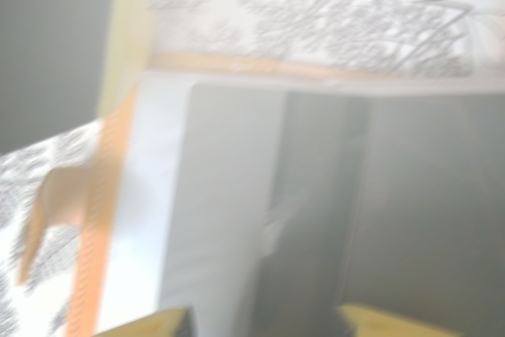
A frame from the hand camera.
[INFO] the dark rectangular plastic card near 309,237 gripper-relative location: right 1.3 cm; up 1.4 cm; forward 1.6 cm
